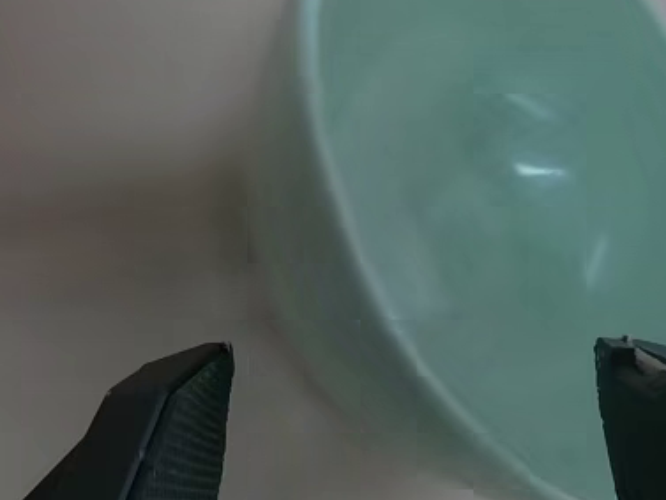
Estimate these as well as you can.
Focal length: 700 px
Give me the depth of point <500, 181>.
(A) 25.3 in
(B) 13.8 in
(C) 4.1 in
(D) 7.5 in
(D) 7.5 in
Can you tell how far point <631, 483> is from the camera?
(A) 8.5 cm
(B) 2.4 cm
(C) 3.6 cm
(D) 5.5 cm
(A) 8.5 cm
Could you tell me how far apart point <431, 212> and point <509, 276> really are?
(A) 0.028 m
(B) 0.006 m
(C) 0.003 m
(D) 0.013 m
(A) 0.028 m
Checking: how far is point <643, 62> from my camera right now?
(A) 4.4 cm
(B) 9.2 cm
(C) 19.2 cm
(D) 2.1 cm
(C) 19.2 cm
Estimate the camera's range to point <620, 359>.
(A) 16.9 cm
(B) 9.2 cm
(B) 9.2 cm
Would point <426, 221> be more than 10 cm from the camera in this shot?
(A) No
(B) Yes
(B) Yes
